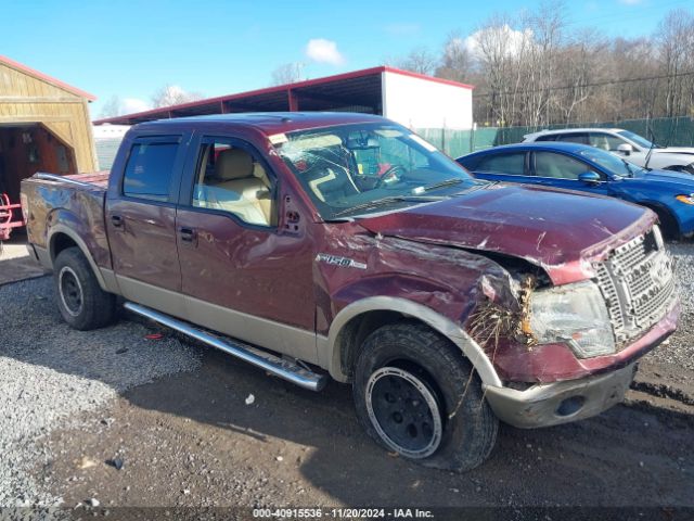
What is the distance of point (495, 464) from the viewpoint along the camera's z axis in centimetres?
319

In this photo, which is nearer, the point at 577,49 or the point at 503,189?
the point at 503,189

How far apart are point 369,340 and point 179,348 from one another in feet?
8.77

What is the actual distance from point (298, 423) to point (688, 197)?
21.1 ft

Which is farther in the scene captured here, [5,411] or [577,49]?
[577,49]

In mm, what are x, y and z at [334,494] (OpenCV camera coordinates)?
(-69, 1295, 3018)

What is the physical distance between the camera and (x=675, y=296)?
3428mm

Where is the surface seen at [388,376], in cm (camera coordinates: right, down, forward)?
(24, 67, 317)

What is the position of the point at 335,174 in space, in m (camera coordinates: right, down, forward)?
(-0.08, -0.59, 3.71)

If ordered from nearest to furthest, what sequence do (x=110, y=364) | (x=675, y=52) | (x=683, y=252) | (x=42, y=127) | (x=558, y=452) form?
1. (x=558, y=452)
2. (x=110, y=364)
3. (x=683, y=252)
4. (x=42, y=127)
5. (x=675, y=52)

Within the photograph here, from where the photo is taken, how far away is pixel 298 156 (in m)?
3.71

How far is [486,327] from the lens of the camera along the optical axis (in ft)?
8.76

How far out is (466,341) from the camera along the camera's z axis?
273 centimetres

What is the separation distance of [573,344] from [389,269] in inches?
39.4

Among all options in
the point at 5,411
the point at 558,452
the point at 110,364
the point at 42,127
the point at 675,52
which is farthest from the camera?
the point at 675,52

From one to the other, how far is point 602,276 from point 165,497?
267 cm

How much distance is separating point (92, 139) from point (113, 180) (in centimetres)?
949

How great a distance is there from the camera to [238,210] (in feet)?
12.9

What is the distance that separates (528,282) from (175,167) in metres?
2.97

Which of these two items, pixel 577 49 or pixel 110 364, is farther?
pixel 577 49

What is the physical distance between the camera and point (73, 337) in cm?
569

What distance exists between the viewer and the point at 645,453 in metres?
3.22

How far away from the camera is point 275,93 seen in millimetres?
24922
